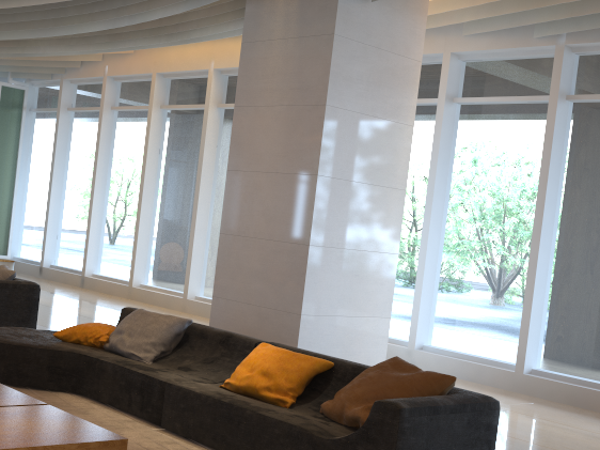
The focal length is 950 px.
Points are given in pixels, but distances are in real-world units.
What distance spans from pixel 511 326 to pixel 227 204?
3255 millimetres

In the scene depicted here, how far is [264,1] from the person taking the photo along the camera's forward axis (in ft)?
30.0

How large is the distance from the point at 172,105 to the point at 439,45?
505 centimetres

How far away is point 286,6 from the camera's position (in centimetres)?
890

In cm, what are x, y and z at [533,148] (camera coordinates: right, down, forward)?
(241, -79, 999)

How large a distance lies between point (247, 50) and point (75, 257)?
795 cm

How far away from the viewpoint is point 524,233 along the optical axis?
32.7 ft

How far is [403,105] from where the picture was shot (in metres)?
9.17

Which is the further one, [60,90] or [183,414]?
[60,90]

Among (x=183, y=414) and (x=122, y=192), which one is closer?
(x=183, y=414)

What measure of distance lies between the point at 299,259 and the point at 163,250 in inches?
244

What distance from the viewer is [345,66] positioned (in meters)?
8.56

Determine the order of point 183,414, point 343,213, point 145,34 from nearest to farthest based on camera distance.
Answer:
point 183,414 < point 343,213 < point 145,34

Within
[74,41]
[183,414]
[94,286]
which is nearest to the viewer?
[183,414]

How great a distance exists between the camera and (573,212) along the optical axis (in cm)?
960

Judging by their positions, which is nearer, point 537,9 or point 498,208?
point 537,9

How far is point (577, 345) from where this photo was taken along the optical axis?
9.44 meters

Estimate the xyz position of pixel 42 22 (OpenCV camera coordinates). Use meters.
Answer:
(-3.36, -2.63, 12.25)

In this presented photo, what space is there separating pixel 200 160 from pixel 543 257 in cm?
562

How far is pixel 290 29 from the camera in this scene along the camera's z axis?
8833 millimetres

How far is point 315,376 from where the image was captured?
19.7 ft

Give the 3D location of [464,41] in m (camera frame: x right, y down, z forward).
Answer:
(1.78, -1.99, 10.45)

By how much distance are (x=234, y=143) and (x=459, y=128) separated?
2.81 m
